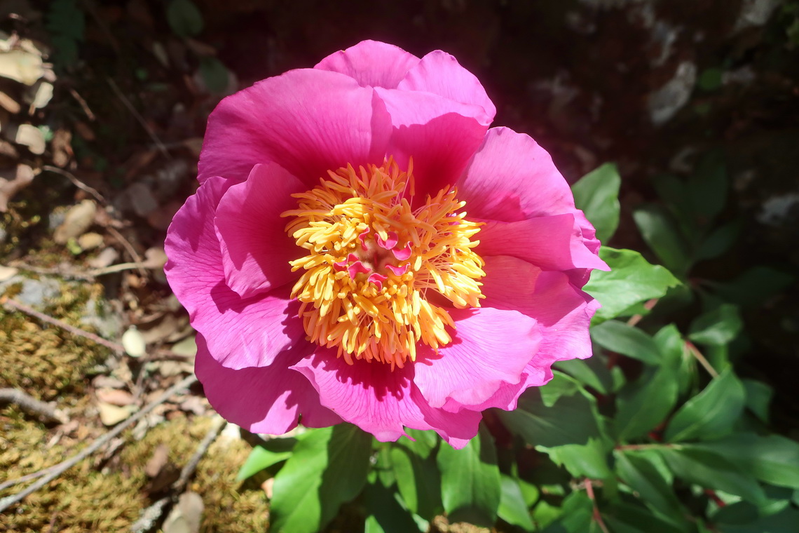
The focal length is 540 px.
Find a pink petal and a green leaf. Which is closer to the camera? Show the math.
Pink petal: at (295, 127), depth ≈ 12.3 cm
Green leaf: at (712, 471), depth ≈ 18.5 cm
Compare the depths: 12.3 < 18.5
Closer: pink petal
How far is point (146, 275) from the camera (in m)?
0.219
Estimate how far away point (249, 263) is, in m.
0.127
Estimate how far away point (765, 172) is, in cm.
22.4
